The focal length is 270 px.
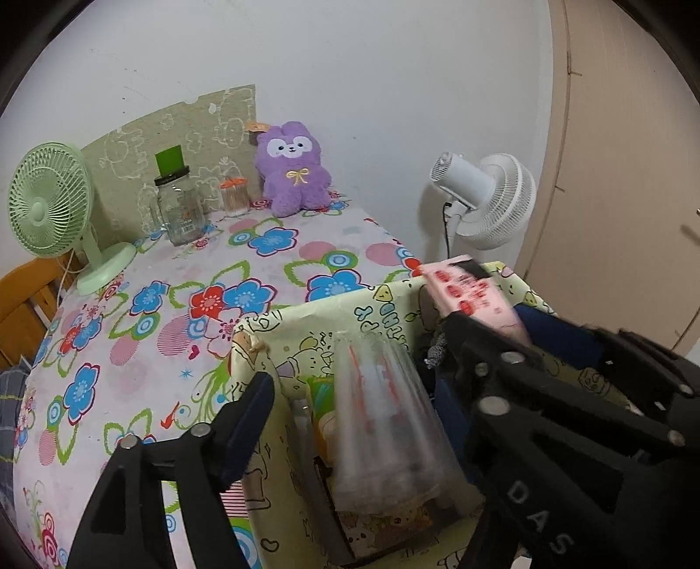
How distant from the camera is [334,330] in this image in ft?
0.530

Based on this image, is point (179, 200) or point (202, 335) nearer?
point (202, 335)

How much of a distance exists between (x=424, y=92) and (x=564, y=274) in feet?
2.863

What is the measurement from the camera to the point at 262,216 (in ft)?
1.615

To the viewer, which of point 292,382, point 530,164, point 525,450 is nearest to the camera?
point 525,450

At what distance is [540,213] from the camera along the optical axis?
89.3 centimetres

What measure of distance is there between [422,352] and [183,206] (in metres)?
0.462

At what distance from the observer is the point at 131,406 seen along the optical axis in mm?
193

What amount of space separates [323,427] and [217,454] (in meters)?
0.070

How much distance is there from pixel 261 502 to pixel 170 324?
286 millimetres

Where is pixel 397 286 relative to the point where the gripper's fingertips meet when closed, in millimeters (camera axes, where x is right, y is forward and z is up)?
(27, 32, 47)

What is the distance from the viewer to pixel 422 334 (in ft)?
0.627

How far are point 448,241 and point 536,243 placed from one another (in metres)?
0.618

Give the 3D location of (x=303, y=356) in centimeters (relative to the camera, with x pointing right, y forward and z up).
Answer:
(-3.1, 16.8, -3.2)

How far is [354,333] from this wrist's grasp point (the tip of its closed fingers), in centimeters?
4.2

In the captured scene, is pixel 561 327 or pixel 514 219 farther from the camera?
pixel 514 219

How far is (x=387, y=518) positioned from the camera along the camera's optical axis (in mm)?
115

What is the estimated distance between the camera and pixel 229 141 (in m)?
0.465

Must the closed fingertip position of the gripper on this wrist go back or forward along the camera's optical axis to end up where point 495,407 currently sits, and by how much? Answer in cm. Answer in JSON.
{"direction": "back", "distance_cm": 7.8}

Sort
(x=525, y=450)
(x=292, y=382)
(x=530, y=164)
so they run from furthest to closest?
1. (x=530, y=164)
2. (x=292, y=382)
3. (x=525, y=450)

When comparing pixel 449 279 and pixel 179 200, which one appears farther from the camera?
pixel 179 200

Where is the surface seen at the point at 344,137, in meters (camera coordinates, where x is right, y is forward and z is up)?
(-0.021, 0.561, 0.410)

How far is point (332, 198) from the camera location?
545mm

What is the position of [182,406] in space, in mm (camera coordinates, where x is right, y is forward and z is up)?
(-159, 201, -93)

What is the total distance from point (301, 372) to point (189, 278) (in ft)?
0.936

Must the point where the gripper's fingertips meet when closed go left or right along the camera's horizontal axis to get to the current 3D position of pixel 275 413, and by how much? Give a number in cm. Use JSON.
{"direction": "left", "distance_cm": 4.4}

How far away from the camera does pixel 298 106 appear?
471 millimetres
